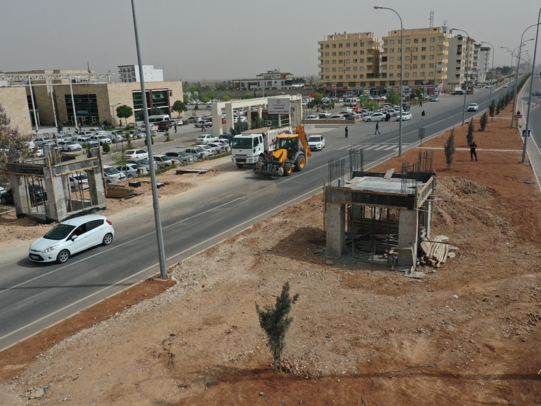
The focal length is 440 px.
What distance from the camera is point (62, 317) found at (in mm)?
12848

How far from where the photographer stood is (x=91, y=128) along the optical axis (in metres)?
70.2

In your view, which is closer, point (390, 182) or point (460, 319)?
point (460, 319)

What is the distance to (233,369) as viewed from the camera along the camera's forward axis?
946cm

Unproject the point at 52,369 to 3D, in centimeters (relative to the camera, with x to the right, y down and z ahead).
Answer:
(-499, 379, 1007)

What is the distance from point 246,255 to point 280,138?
16563 millimetres

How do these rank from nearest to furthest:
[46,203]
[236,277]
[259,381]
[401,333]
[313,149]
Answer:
[259,381], [401,333], [236,277], [46,203], [313,149]

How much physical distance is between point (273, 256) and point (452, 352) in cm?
790

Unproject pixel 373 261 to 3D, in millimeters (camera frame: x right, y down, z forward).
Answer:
(3717, 2106, 15712)

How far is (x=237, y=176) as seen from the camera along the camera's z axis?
32.3 meters

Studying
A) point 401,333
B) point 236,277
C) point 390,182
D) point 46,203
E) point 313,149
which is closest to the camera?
point 401,333

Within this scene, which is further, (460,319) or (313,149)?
(313,149)

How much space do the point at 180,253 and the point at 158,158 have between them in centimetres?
2078

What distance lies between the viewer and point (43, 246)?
16980mm

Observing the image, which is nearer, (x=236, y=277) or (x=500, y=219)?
(x=236, y=277)

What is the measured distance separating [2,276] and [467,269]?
16349mm

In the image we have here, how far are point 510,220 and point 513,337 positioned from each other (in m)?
10.3

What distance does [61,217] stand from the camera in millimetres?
21805

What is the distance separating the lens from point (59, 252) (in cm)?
1699

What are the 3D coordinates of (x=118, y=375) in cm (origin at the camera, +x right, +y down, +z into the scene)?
(-330, 374, 957)

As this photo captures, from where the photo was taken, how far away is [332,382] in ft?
28.8

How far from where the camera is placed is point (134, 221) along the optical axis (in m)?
22.5

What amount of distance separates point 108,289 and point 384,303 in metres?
8.88
